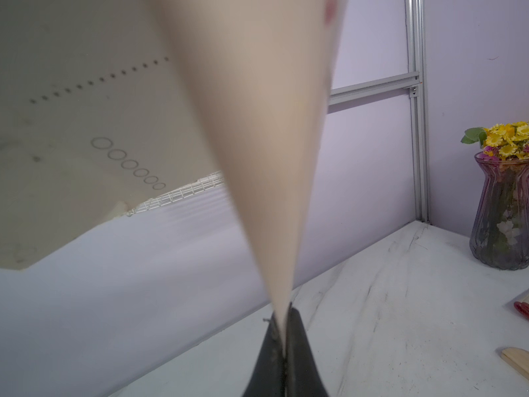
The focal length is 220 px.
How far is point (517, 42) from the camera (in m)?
0.430
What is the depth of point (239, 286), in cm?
50.1
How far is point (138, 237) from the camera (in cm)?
40.0
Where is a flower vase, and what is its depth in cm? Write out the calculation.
Location: (501, 240)
Opposite edges: (504, 269), (510, 160)
Apparent span = √((510 - 504)² + (269 - 160)²) = 109 px
Actual span ≈ 21.0 cm
Distance = focal length · actual span / apparent span = 220 · 21.0 / 109 = 42.4 cm
